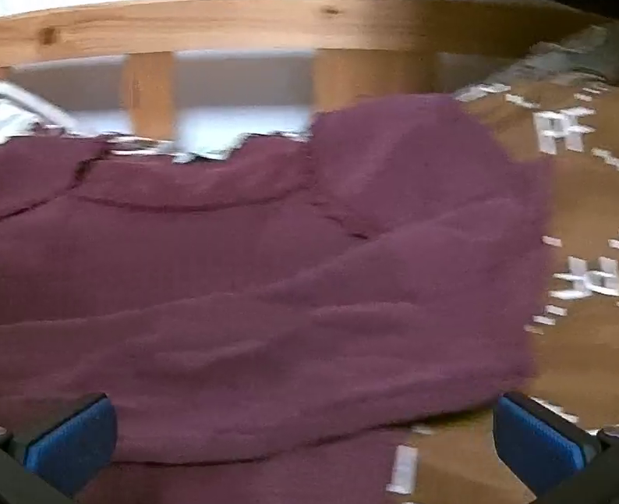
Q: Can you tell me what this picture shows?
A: A maroon long-sleeved garment lies with a sleeve folded across it on a brown patterned fabric, with a wooden frame behind and two blue-padded gripper fingers at the lower corners.
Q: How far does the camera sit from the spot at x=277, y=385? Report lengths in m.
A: 0.259 m
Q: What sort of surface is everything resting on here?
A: It appears to be a brown fabric with white markings printed on it, next to a slatted wooden frame.
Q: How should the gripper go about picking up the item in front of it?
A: Pinch a fold or an edge of the soft fabric gently and lift slowly so it doesn't snag or slip.
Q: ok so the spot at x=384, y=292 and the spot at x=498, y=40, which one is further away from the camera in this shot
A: The spot at x=498, y=40
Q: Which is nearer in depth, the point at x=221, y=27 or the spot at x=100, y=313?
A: The spot at x=100, y=313
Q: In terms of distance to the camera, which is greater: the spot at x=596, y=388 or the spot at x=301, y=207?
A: The spot at x=301, y=207
